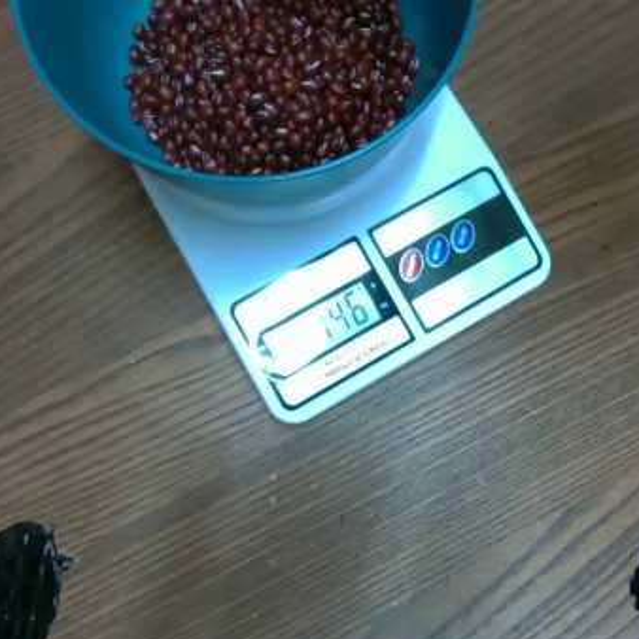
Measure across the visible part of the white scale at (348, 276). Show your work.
True size ≈ 15.2 cm
Edges: (210, 301), (488, 147)
Size in the image = √((488 − 210)² + (301 − 147)²) = 318 px
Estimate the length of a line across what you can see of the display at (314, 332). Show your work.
True size ≈ 5.3 cm
Edges: (270, 357), (371, 300)
Size in the image = √((371 − 270)² + (357 − 300)²) = 116 px
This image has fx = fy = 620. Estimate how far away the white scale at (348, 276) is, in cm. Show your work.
Distance from the camera = focal length × true size / size in the image = 620 × 15.2 / 318 = 29.6 cm
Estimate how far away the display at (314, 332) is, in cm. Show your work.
Distance from the camera = focal length × true size / size in the image = 620 × 5.3 / 116 = 28.3 cm
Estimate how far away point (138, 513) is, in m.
0.285
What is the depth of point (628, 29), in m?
0.338
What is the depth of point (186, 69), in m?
0.271
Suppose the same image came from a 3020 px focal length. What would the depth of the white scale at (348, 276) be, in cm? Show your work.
Distance from the camera = focal length × true size / size in the image = 3020 × 15.2 / 318 = 144.4 cm
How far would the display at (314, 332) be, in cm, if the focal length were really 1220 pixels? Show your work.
Distance from the camera = focal length × true size / size in the image = 1220 × 5.3 / 116 = 55.7 cm
